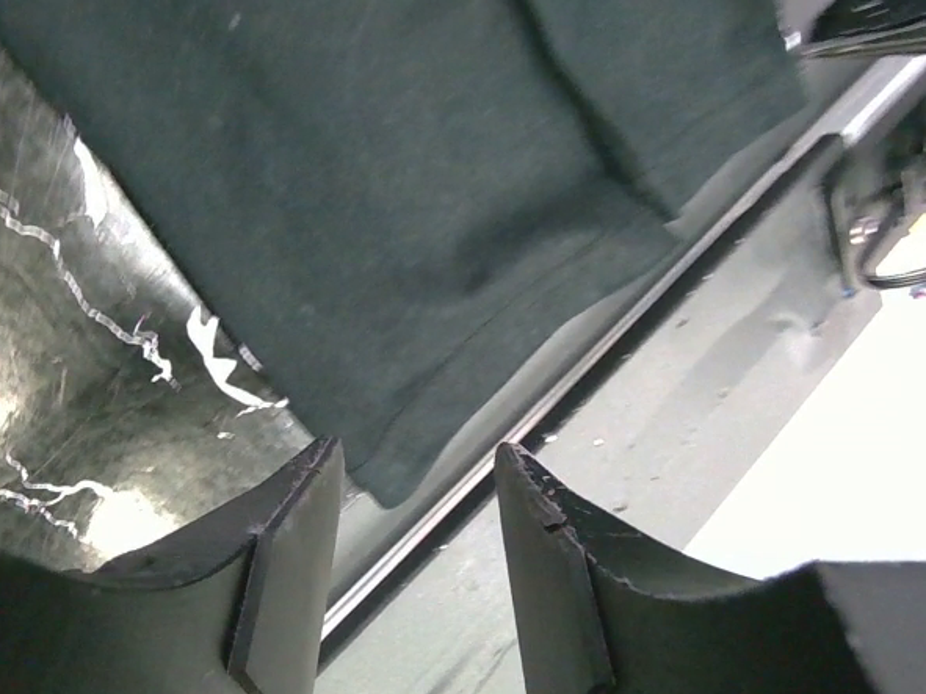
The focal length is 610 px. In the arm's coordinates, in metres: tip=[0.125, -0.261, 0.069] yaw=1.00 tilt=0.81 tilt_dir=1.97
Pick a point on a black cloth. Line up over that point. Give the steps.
Black cloth: at (373, 180)
Where the gripper would land: (328, 406)
Gap right in the picture ~ 0.016 m
Gap up in the picture ~ 0.071 m
Picture right, in the arm's axes = (cos(yaw), sin(yaw)) = (cos(1.00), sin(1.00)) = (0.540, 0.841)
Picture up, in the arm's axes = (-sin(yaw), cos(yaw)) = (-0.841, 0.540)
Move = gap right * picture right + gap up * picture up = 0.016 * (0.540, 0.841) + 0.071 * (-0.841, 0.540) = (-0.051, 0.052) m
Goal = tip + move = (0.125, -0.261) + (-0.051, 0.052) = (0.074, -0.209) m
Length of the move = sqrt((-0.051)**2 + 0.052**2) = 0.073 m
Already lined up (within 0.02 m)? 0.073 >= 0.02, so no
